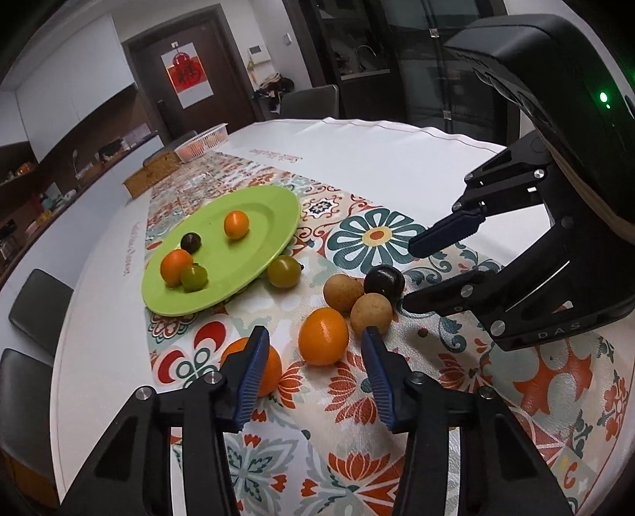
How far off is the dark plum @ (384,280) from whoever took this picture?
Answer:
Approximately 16.0 cm.
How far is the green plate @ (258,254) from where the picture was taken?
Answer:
Approximately 23.5 cm.
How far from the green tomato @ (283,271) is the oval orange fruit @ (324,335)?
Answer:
Approximately 7.2 cm.
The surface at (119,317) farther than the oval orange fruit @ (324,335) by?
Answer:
Approximately 11.6 cm.
